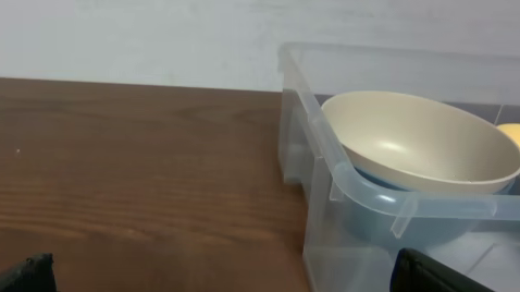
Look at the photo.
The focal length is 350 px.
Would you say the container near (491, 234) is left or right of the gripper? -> right
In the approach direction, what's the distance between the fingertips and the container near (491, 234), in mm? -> 79 mm
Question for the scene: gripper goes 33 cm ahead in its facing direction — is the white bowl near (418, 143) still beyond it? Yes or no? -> no
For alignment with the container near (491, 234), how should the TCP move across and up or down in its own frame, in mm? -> 150 mm to the right; 55 mm down
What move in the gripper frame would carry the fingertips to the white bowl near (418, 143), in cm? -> 21.3 cm to the right; 9.0 cm down; 26.5 cm forward
